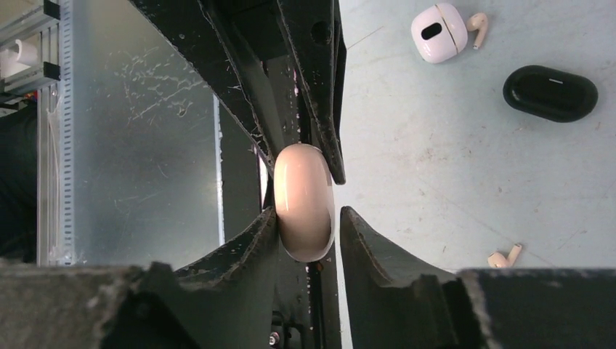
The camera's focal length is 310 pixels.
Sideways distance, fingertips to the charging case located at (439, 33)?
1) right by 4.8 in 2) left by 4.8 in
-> 1
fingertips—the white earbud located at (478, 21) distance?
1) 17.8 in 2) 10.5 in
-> 2
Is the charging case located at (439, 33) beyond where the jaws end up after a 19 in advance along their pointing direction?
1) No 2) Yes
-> 1
